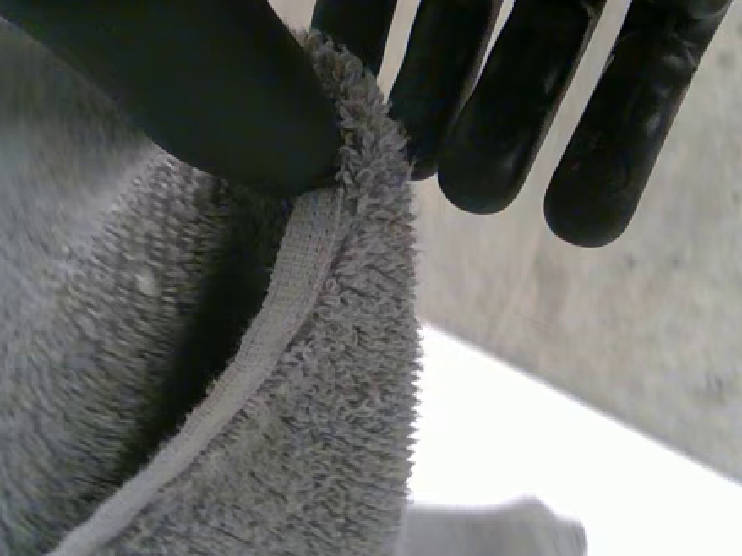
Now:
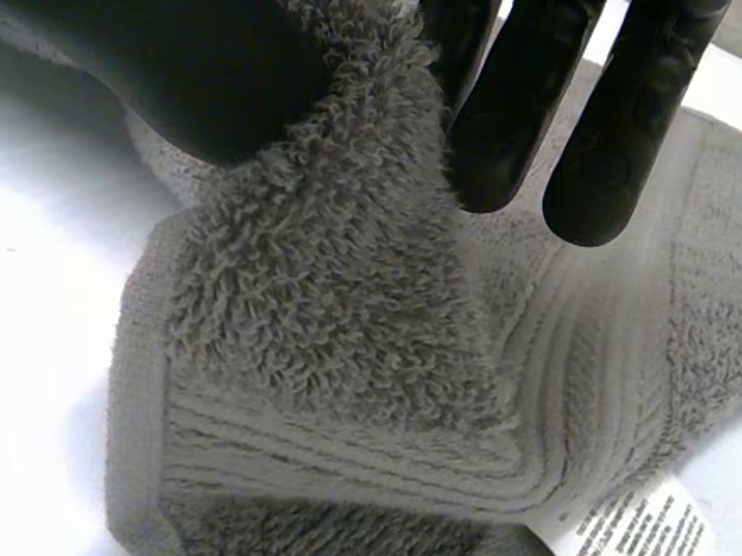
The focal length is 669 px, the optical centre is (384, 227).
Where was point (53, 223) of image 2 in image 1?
out of view
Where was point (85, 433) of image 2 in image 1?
out of view
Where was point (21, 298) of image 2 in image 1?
out of view
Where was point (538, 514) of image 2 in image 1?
out of view
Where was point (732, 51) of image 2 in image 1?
[663, 442]
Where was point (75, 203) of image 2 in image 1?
out of view
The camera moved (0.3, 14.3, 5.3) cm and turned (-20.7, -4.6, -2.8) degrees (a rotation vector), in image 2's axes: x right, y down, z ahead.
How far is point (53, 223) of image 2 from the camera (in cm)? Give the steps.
Same point in image 1: out of view, so can't triangulate
Depth by eye ≈ 16.3 cm
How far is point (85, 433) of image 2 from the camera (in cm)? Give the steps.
Same point in image 1: out of view, so can't triangulate
Depth by eye ≈ 12.5 cm
